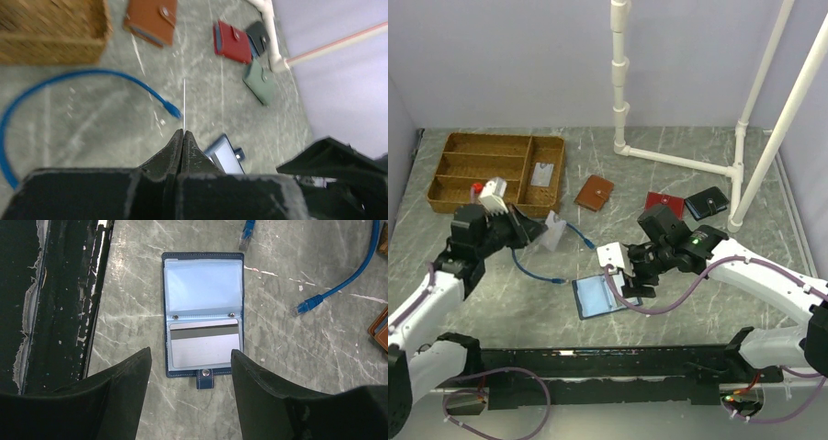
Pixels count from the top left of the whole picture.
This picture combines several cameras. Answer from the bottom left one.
The card holder at (x=204, y=284) width?
Options: 17 cm | 6 cm | 10 cm | 27 cm
10 cm
What's the camera's distance to the card holder at (x=204, y=284)?
Options: 47 cm | 24 cm
24 cm
What is the longest measurement of the card holder at (x=204, y=284)?
Options: 17 cm | 37 cm
17 cm
